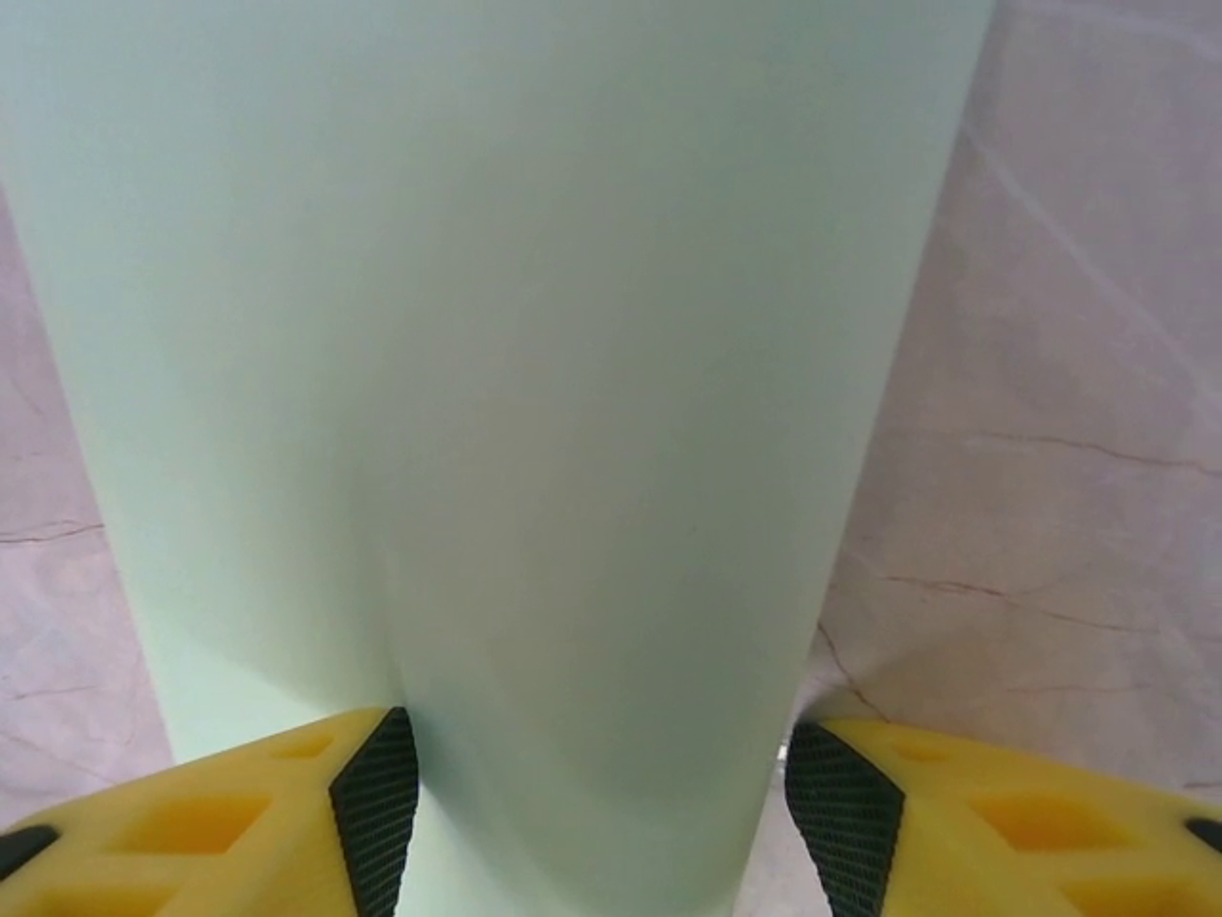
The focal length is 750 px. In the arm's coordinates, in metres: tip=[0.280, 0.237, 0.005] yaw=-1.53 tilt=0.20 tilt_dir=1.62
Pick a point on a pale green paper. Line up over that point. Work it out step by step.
Pale green paper: pixel (472, 319)
Spot straight below the gripper: (614, 744)
Offset right in the image ≈ -0.010 m
Offset up in the image ≈ 0.055 m
Image right, in the arm's axes = (cos(yaw), sin(yaw)) = (cos(-1.53), sin(-1.53)) = (0.041, -0.999)
Image up, in the arm's axes = (-sin(yaw), cos(yaw)) = (0.999, 0.041)
Move = offset right × image right + offset up × image up = -0.010 × (0.041, -0.999) + 0.055 × (0.999, 0.041) = (0.055, 0.012) m
New position = tip + move = (0.280, 0.237) + (0.055, 0.012) = (0.335, 0.249) m
Distance to move = √(0.055² + 0.012²) = 0.056 m
Lined up before the move (within 0.02 m)? 0.056 ≥ 0.02, so no
